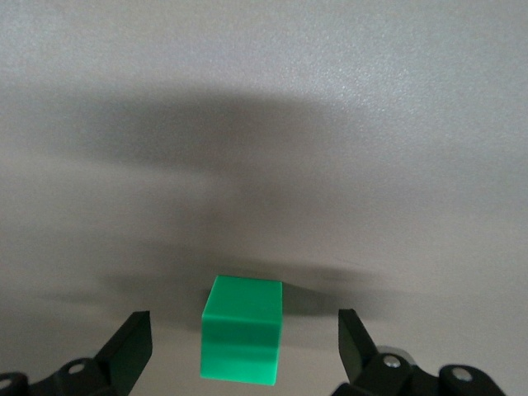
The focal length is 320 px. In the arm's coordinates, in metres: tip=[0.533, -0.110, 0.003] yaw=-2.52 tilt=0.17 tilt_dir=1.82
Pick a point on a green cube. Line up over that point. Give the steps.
Green cube: at (242, 313)
Going straight down, the gripper lands at: (245, 315)
Gap right in the image ≈ 0.002 m
Gap up in the image ≈ 0.015 m
Image right, in the arm's axes = (cos(yaw), sin(yaw)) = (cos(-2.52), sin(-2.52)) = (-0.813, -0.582)
Image up, in the arm's axes = (-sin(yaw), cos(yaw)) = (0.582, -0.813)
Move = gap right × image right + gap up × image up = 0.002 × (-0.813, -0.582) + 0.015 × (0.582, -0.813) = (0.007, -0.013) m
New position = tip + move = (0.533, -0.110) + (0.007, -0.013) = (0.540, -0.123) m
Length of the move = √(0.007² + (-0.013)²) = 0.015 m
Lined up to begin with (within 0.02 m)? 0.015 < 0.02, so yes
